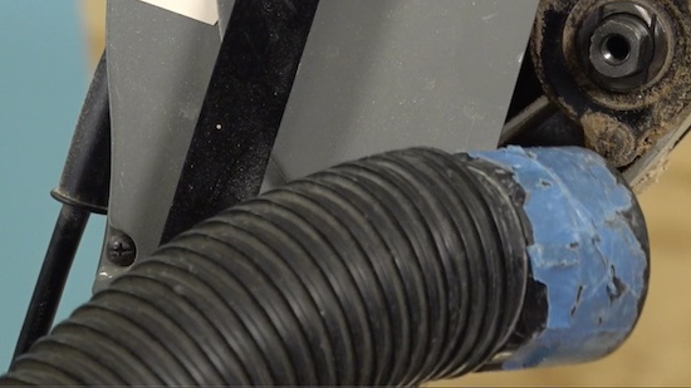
<question>Roughly how far is the spot at pixel 217,178 from the blue painter's tape at 579,253 in the actual scene?
A: 15.4 inches
B: 4.5 inches
C: 8.3 inches
D: 2.4 inches</question>
<answer>B</answer>
<question>Give me the direct distance from the spot at pixel 165,137 to the spot at pixel 604,98.
A: 3.1 inches
B: 5.5 inches</question>
<answer>B</answer>
<question>what is distance of the spot at pixel 141,123 to the camera
A: 44.5 inches
B: 86.1 inches
C: 23.0 inches
D: 11.9 inches</question>
<answer>C</answer>
<question>What's the distance to the blue painter's tape at 579,253 from the camera position?
A: 41.9 inches
B: 21.2 inches</question>
<answer>B</answer>
<question>Tell me the distance from the viewpoint to the spot at pixel 217,178.
A: 39.5 inches
B: 22.3 inches</question>
<answer>B</answer>
